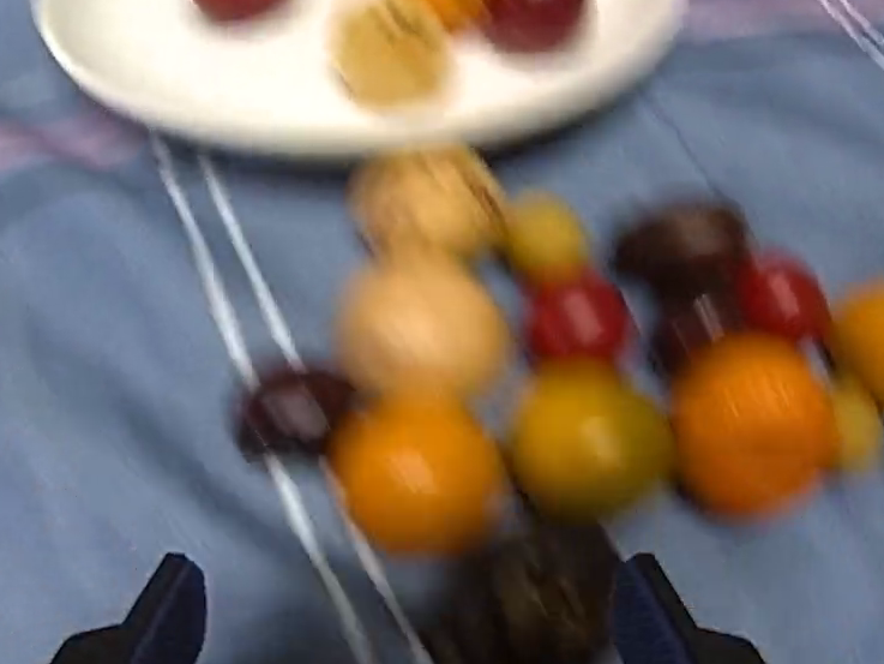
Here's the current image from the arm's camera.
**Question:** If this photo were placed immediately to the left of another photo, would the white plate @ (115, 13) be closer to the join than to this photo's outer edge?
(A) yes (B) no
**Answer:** B

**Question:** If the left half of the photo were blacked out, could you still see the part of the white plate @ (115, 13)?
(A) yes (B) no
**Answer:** B

